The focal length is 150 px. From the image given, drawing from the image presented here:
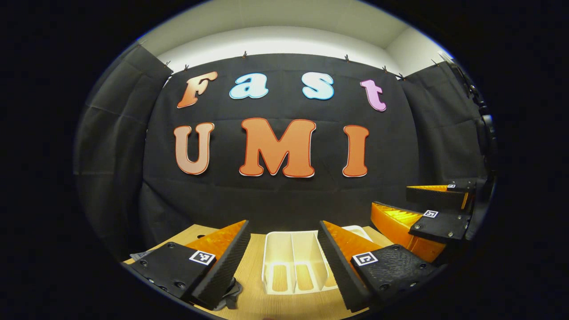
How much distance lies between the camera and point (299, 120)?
0.555 m

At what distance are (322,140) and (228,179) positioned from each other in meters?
0.445

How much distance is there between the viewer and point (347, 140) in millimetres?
569

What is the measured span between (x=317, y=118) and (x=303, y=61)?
0.376 m

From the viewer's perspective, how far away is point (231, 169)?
58.4 centimetres

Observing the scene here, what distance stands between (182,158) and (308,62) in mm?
844

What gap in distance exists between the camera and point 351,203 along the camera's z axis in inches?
23.21

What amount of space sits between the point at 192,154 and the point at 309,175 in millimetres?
565

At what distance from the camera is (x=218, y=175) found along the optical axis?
59.0 cm

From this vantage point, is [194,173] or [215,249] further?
[194,173]

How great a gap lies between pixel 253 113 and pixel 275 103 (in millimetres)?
106

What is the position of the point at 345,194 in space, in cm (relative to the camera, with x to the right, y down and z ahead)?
(28.5, 17.1, 59.2)

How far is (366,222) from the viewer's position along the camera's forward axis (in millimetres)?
551

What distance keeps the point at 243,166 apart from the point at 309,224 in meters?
0.421

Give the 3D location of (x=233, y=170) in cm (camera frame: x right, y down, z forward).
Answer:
(-21.4, 4.1, 58.4)

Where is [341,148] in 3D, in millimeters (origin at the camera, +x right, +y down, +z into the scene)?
(249, -67, 569)

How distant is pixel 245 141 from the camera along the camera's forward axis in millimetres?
573

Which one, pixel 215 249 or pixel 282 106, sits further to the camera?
pixel 282 106

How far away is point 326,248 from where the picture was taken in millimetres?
97

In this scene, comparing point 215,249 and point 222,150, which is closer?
point 215,249

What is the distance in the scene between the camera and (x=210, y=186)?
1.976 feet
